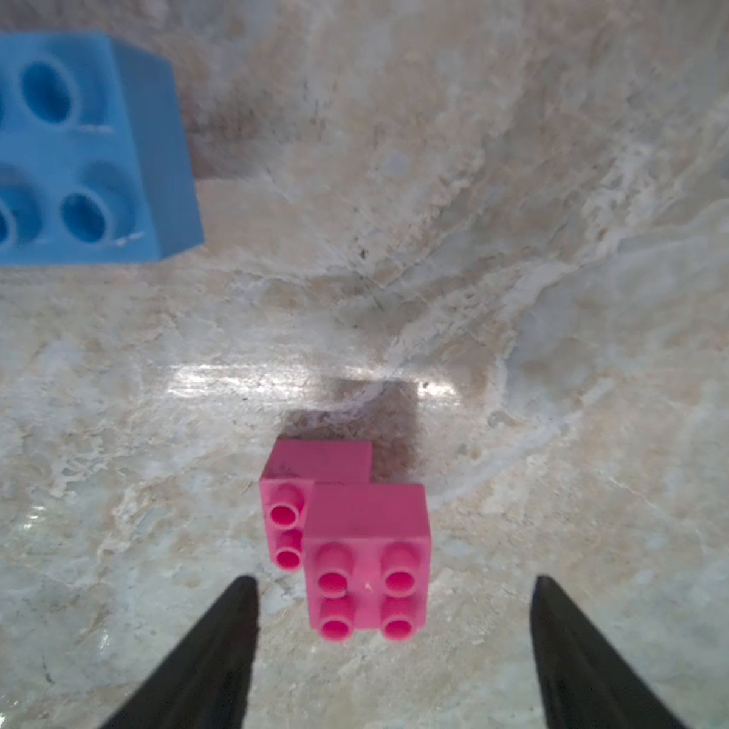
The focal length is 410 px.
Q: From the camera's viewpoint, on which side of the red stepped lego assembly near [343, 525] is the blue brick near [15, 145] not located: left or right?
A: right
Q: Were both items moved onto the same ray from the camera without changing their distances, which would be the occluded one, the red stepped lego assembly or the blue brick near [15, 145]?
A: the red stepped lego assembly
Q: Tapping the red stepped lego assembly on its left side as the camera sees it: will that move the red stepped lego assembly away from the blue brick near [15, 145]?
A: yes
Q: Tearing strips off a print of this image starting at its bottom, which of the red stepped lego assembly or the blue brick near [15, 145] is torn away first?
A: the red stepped lego assembly
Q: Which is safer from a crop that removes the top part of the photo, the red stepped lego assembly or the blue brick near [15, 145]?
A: the red stepped lego assembly
